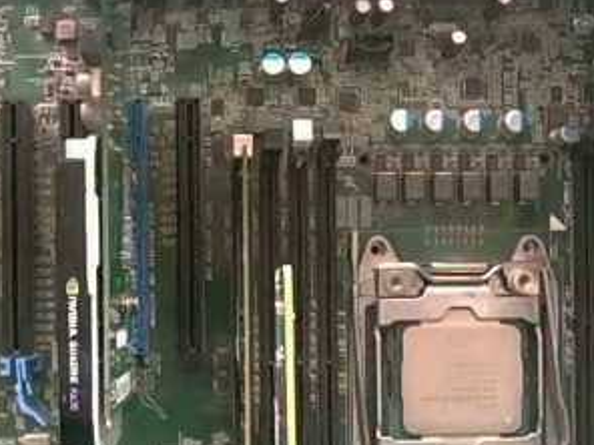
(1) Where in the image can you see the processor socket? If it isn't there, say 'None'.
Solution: x=458, y=377
